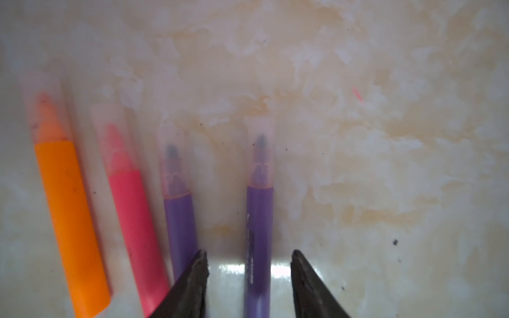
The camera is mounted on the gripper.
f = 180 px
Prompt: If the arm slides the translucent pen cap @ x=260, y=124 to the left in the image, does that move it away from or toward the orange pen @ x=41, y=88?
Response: Toward

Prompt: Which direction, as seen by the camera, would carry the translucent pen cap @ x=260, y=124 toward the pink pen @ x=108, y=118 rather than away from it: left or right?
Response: Left

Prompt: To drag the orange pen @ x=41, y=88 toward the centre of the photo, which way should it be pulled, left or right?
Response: Right

